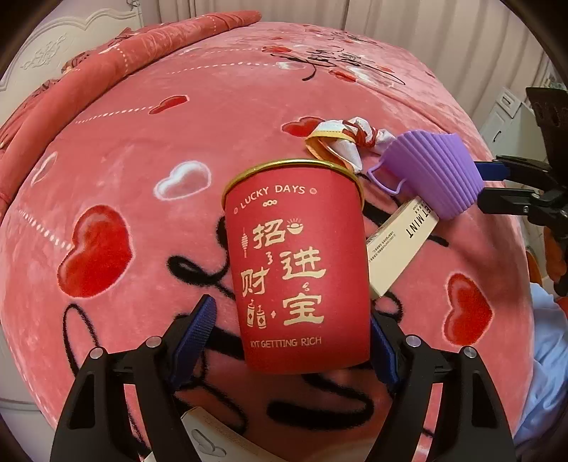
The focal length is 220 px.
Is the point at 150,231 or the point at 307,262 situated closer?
the point at 307,262

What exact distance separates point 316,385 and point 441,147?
16.4 centimetres

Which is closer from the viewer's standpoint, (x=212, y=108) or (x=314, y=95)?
(x=212, y=108)

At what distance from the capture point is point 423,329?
0.110 m

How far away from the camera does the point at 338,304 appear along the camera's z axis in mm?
69

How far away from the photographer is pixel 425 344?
0.214 feet

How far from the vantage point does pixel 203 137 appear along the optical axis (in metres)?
0.187

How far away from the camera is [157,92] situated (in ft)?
0.864

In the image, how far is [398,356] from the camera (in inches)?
2.55

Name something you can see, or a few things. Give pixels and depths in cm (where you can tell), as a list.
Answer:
- white-and-blue carton [220,441]
- cream mint box [397,248]: 12.1 cm
- red paper cup [294,269]: 7.1 cm

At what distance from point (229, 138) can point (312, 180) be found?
0.140 metres

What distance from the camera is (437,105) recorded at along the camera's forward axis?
290 millimetres

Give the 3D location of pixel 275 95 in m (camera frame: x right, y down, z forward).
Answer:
(-0.009, -0.192, 0.233)

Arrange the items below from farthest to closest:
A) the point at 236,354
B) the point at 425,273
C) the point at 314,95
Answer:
1. the point at 314,95
2. the point at 425,273
3. the point at 236,354

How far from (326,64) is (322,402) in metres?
0.508

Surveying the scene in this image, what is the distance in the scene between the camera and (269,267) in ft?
0.241

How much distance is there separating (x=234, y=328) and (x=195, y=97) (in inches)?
11.63

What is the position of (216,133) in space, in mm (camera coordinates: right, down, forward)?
(-64, -109, 189)
